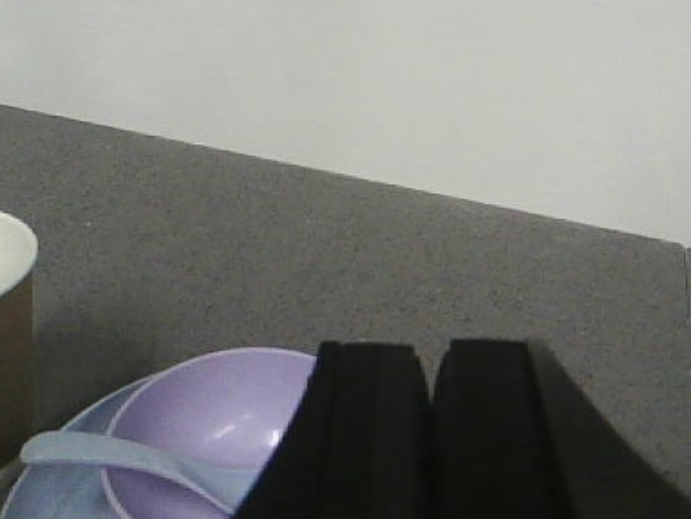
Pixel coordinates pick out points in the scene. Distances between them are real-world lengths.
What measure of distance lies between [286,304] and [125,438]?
0.652 ft

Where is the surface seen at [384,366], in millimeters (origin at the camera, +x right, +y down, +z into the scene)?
(5, 13, 109)

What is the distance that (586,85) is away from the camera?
685 millimetres

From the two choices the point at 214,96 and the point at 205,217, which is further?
the point at 214,96

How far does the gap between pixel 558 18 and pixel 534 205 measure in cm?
16.4

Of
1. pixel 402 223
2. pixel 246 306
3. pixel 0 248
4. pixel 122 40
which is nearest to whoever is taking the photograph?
pixel 0 248

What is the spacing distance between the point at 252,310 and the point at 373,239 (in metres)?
0.13

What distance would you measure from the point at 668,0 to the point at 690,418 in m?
0.30

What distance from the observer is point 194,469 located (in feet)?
1.48

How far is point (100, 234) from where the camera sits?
0.69 meters

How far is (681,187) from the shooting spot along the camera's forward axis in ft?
2.31

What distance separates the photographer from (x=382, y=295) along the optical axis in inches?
25.52

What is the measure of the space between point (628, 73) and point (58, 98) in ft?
1.68

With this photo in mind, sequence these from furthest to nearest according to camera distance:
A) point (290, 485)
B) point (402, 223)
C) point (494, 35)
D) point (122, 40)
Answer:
1. point (122, 40)
2. point (402, 223)
3. point (494, 35)
4. point (290, 485)

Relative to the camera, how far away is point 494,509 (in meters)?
0.08

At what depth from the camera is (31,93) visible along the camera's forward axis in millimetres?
852

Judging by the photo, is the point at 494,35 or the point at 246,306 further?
the point at 494,35

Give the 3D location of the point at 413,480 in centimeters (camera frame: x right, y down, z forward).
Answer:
(0.7, 2.1, 9.0)

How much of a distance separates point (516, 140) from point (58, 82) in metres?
0.42

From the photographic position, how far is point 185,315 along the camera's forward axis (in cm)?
62.1

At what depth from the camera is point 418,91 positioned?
28.83 inches

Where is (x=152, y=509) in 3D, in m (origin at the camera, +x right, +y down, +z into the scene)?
(-0.089, 0.116, 0.448)

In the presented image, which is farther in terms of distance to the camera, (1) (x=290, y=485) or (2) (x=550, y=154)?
(2) (x=550, y=154)
